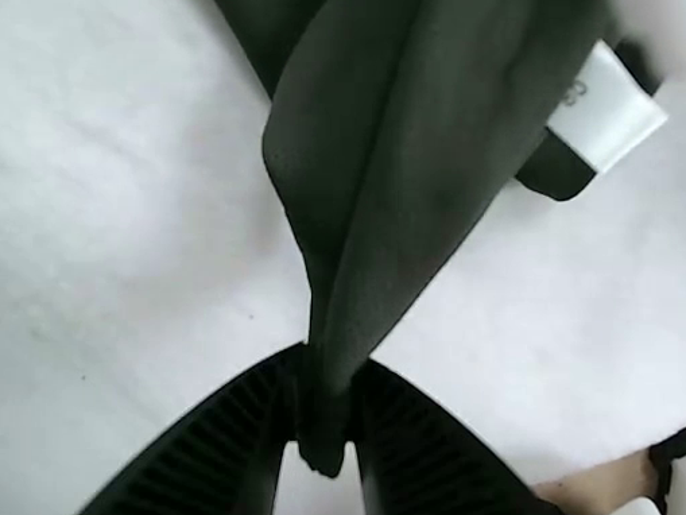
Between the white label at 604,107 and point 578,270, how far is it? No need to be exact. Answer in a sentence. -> The distance separating point 578,270 and the white label at 604,107 is roughly 5 centimeters.
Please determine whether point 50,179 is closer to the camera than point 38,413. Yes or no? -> Yes
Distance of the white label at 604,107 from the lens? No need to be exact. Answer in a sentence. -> The camera sees the white label at 604,107 at a depth of 14 centimeters.
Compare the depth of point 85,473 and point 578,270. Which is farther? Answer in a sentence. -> Of point 85,473 and point 578,270, the one sitting further away is point 85,473.
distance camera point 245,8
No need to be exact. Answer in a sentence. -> From where the picture was taken, point 245,8 is about 14 centimeters away.
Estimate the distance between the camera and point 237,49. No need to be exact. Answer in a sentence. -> Judging by eye, point 237,49 is 15 centimeters from the camera.
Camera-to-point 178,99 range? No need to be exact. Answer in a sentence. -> Judging by eye, point 178,99 is 15 centimeters from the camera.
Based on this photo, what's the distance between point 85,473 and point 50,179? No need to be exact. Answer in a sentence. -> The segment joining point 85,473 and point 50,179 has a length of 10 centimeters.
